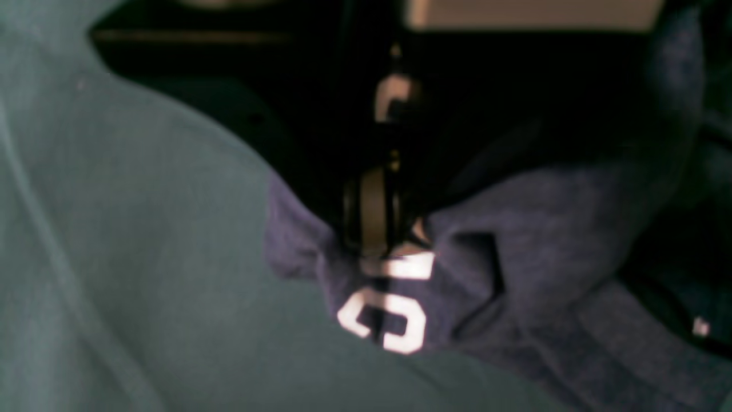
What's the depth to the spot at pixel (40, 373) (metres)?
0.123 m
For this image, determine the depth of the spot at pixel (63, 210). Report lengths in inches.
4.8 in
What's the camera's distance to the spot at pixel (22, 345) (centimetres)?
12.0 cm
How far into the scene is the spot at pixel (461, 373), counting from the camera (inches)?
6.4 in
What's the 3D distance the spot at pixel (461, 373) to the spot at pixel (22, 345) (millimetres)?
198 mm
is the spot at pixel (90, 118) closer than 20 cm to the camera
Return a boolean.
true
